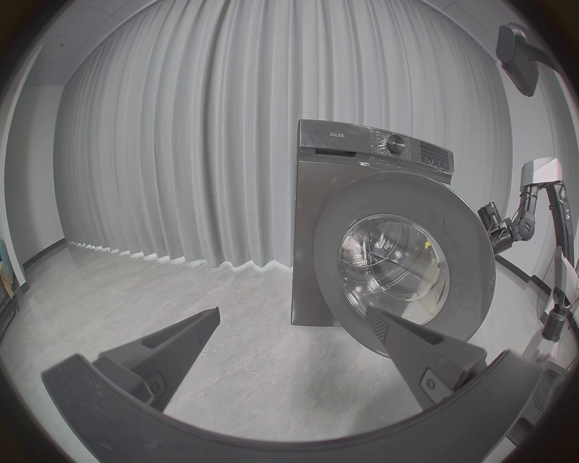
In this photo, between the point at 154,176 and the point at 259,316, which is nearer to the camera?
the point at 259,316

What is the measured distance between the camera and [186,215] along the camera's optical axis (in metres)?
1.024

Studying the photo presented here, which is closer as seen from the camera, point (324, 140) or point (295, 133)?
point (324, 140)

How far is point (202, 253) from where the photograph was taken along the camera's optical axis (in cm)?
113.8

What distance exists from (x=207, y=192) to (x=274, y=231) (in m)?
0.535

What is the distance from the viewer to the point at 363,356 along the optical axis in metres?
0.519

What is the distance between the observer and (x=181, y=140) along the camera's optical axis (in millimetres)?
844

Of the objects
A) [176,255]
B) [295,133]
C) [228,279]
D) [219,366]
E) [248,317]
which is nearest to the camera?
[219,366]

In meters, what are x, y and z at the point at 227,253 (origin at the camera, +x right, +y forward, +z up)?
(-0.469, 1.141, -0.170)

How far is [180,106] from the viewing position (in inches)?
29.40

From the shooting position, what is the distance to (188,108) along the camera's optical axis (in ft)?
2.508

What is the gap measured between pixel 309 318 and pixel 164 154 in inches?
54.01

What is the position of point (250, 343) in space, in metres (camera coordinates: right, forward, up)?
(-0.172, 0.589, -0.499)

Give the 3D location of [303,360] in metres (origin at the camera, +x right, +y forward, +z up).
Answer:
(0.058, 0.525, -0.528)

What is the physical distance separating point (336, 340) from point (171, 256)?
4.368ft

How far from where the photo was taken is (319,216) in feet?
1.582

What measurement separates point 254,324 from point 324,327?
13.50 inches

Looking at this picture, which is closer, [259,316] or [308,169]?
[308,169]

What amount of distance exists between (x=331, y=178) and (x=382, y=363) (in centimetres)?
76.2

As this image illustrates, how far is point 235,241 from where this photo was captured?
109.2 centimetres

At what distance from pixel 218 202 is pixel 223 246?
0.338m

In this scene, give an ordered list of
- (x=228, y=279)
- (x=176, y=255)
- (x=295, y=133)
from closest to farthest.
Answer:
1. (x=295, y=133)
2. (x=228, y=279)
3. (x=176, y=255)

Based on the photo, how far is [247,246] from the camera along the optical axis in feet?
3.790
